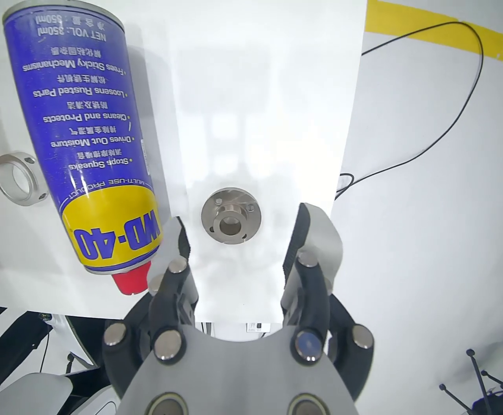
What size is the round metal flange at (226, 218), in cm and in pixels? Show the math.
True size: about 5.5 cm
Edge pixels: (205, 229), (257, 203)
Size in the image = sqrt((257 - 205)^2 + (229 - 203)^2) = 58 px
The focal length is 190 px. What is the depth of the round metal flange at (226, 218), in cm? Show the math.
Distance from the camera = focal length * true size / size in the image = 190 * 5.5 / 58 = 18.0 cm
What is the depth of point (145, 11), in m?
0.125
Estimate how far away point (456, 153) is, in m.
0.761
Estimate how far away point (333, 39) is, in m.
0.134
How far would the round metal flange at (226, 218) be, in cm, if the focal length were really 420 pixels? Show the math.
Distance from the camera = focal length * true size / size in the image = 420 * 5.5 / 58 = 39.8 cm
